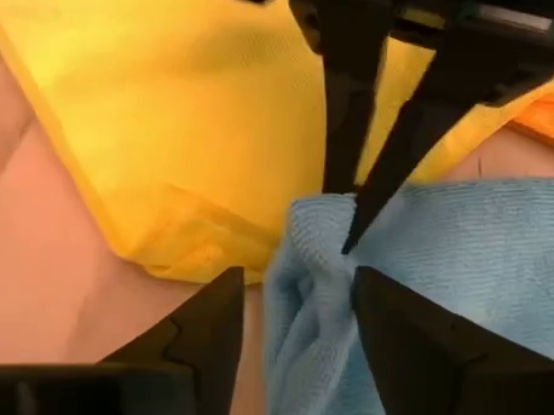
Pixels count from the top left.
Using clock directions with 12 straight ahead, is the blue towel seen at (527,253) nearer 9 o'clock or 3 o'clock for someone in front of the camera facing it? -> 9 o'clock
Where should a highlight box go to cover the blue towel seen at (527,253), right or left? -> right
